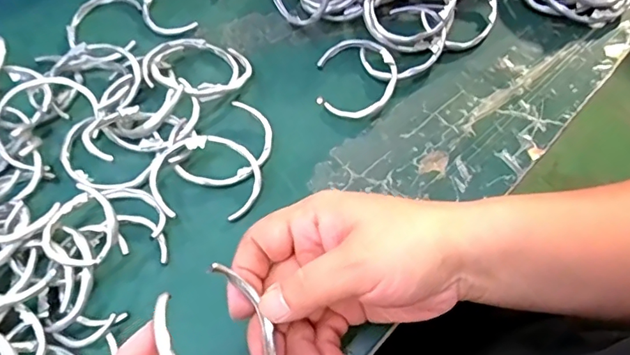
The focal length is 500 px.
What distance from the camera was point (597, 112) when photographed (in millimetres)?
1132

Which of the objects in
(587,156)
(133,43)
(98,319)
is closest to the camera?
(98,319)

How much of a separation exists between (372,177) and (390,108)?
0.182ft

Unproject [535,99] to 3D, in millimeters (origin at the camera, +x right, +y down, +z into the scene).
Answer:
(155, -54, 340)

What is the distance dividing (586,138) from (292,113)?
985 millimetres

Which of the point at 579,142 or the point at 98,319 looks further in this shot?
the point at 579,142

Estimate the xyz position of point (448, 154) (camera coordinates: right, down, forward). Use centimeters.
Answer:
(8.9, -1.5, 32.6)

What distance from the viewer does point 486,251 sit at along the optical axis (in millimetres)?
236

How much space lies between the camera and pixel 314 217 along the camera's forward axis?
0.799ft

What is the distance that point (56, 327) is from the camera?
284mm

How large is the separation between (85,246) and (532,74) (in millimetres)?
315

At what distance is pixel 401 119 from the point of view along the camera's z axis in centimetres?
34.3

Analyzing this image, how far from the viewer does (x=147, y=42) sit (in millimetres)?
393

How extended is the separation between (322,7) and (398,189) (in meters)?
0.147

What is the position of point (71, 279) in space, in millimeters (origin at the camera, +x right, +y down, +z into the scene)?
(-137, 57, 289)

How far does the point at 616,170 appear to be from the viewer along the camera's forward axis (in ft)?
3.590

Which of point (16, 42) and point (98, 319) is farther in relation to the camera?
point (16, 42)

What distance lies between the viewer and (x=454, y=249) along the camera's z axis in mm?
232

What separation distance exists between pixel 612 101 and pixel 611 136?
0.091 metres

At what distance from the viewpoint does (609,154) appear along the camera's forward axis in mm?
1107

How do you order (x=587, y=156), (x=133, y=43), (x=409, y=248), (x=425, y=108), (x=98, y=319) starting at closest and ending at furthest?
(x=409, y=248)
(x=98, y=319)
(x=425, y=108)
(x=133, y=43)
(x=587, y=156)

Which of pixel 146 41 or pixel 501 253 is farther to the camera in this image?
pixel 146 41

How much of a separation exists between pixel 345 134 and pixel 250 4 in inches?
5.63
